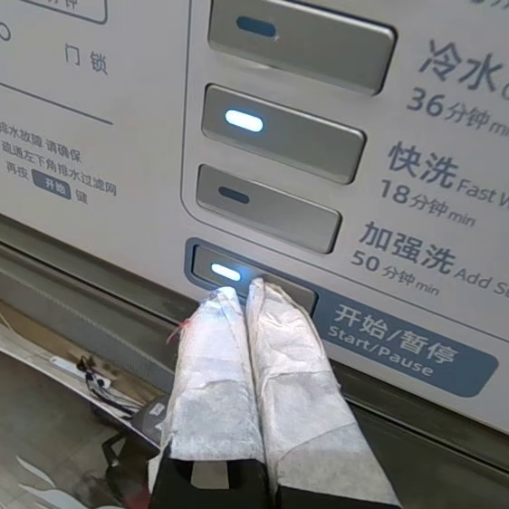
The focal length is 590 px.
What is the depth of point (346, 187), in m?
0.10
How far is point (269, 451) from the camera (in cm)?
8.7
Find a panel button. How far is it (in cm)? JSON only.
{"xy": [318, 146], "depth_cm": 9.7}
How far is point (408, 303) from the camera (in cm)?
11.1
